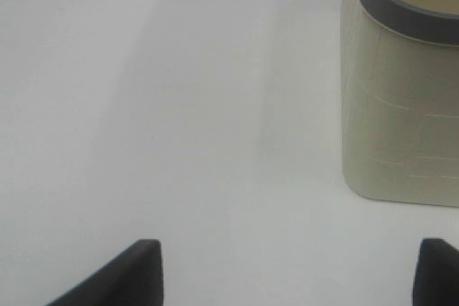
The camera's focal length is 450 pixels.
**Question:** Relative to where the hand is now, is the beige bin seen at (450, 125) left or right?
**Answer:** right

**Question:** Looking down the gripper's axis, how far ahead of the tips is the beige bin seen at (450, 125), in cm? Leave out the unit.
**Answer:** 20.5

